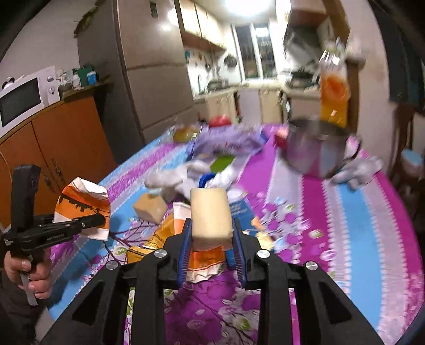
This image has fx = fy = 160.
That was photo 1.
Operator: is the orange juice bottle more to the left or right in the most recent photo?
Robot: Right.
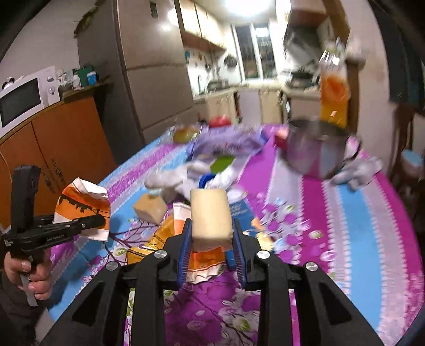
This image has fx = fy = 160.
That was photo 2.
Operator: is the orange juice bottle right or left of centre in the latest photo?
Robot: Right.
